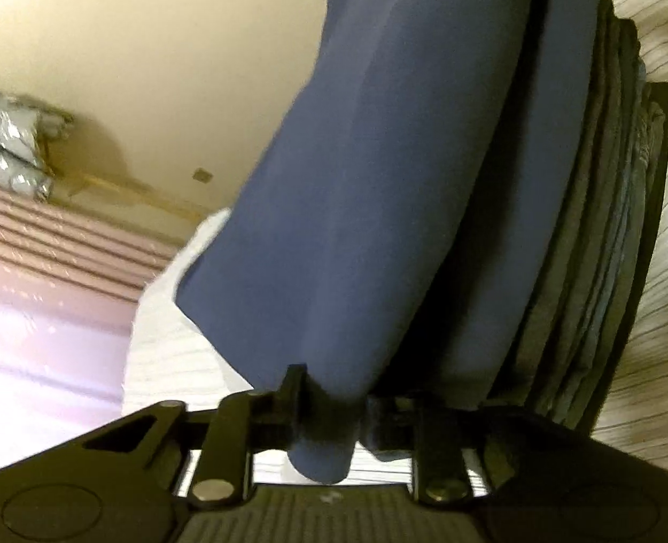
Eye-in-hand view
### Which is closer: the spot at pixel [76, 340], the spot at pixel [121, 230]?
the spot at pixel [76, 340]

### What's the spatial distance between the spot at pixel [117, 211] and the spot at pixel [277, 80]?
0.84 m

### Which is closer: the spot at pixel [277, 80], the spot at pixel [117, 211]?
the spot at pixel [277, 80]

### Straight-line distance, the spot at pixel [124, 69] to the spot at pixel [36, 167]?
0.47 m

